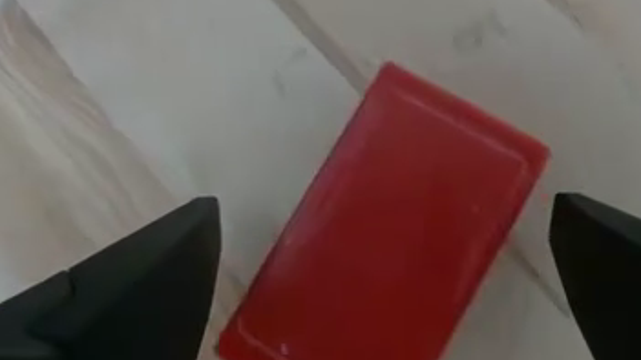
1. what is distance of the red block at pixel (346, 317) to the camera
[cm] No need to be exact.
About 10 cm
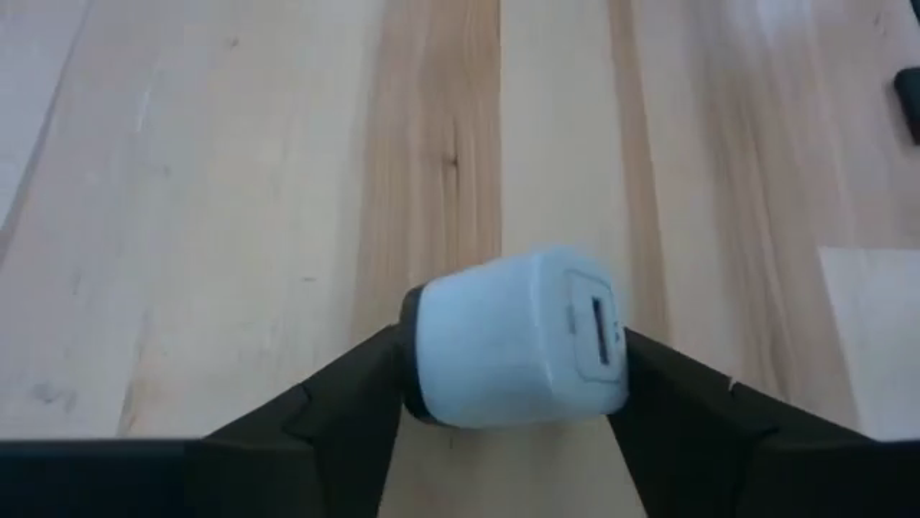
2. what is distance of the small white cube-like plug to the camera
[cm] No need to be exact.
About 8 cm
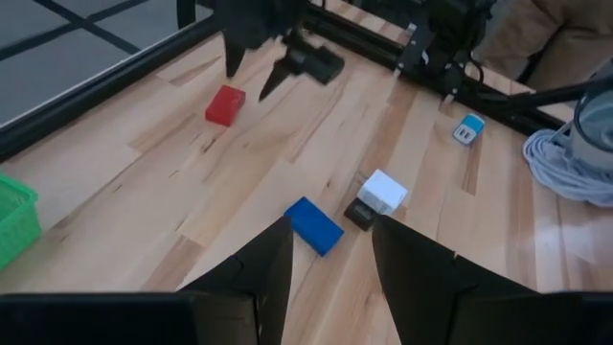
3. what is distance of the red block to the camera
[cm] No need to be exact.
About 42 cm
